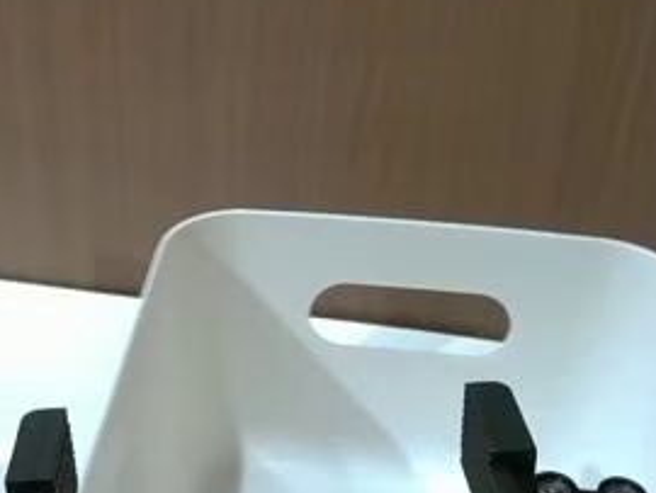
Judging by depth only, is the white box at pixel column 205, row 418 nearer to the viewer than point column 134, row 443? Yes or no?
no
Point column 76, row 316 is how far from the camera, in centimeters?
49.7 cm
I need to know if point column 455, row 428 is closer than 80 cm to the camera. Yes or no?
yes
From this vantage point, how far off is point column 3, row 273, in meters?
0.520 m
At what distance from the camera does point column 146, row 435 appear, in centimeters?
32.1 cm
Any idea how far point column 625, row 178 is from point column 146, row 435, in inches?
10.2 in
